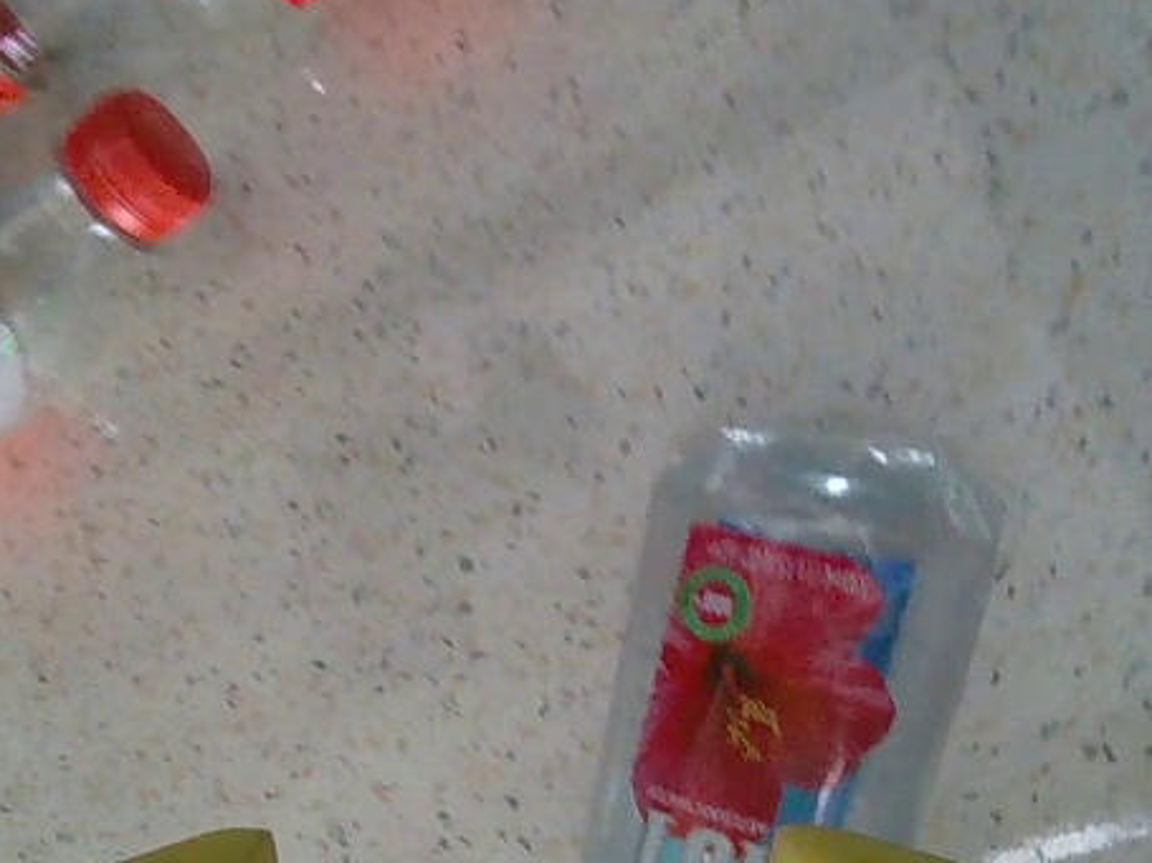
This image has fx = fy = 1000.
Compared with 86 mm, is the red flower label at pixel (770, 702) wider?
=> Nope
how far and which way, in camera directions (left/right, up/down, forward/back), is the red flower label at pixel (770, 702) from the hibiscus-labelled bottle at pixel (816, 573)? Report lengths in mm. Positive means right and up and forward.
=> [-7, -22, 2]
